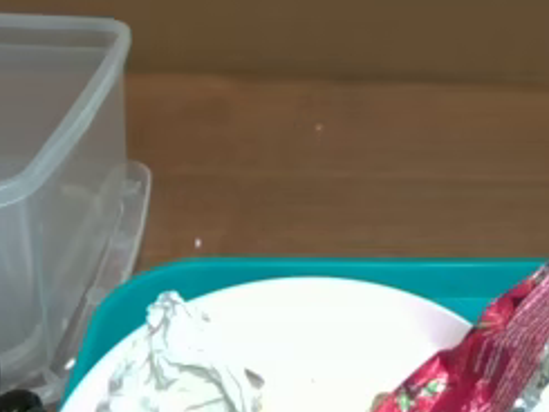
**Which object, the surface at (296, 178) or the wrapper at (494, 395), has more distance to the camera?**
The surface at (296, 178).

